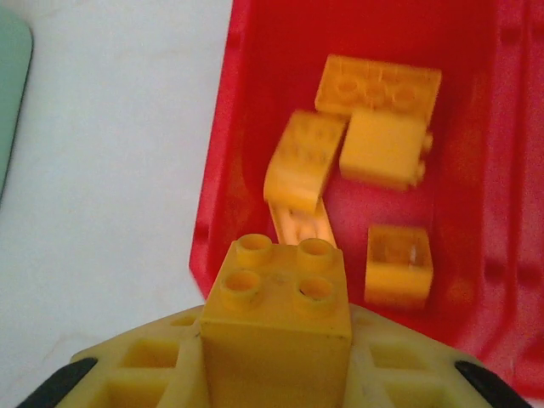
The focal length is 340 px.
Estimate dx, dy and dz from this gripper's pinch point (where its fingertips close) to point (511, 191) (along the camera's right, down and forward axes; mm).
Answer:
(83, -38, 22)

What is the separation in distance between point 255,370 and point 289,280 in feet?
0.069

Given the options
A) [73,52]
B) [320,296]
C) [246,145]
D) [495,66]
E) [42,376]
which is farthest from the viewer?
[73,52]

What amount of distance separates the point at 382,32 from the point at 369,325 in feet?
0.496

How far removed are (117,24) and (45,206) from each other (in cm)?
16.0

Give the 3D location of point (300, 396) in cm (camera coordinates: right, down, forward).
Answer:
(0.7, 4.3, 7.4)

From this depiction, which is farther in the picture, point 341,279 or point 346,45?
point 346,45

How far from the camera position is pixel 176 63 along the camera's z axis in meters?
0.252

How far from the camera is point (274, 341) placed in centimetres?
6.8

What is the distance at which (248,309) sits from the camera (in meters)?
0.071

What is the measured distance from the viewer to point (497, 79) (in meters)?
0.122

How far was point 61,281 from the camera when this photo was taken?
0.829ft

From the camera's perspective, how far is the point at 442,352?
6.7 centimetres

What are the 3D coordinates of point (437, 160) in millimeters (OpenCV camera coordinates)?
(95, -25, 189)

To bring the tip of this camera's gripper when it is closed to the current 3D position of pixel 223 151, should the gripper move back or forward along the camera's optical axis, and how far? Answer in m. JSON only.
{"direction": "forward", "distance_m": 0.052}

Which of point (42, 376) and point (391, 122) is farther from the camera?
point (42, 376)

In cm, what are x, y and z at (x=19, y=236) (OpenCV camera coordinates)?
(-20.4, 2.7, 26.9)

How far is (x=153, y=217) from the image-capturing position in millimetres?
240

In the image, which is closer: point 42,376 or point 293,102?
point 293,102

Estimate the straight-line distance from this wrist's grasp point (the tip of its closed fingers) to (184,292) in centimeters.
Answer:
14.7

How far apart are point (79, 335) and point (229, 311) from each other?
0.229 metres

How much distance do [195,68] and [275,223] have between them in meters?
0.137

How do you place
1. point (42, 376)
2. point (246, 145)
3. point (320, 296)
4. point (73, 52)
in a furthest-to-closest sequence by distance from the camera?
point (73, 52) → point (42, 376) → point (246, 145) → point (320, 296)

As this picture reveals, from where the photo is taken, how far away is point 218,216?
0.480ft

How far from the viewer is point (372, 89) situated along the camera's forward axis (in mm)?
186

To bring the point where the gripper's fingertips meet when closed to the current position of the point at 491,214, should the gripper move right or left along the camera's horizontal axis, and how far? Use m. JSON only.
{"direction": "right", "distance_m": 0.077}

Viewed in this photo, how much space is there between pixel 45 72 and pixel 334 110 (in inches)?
10.09
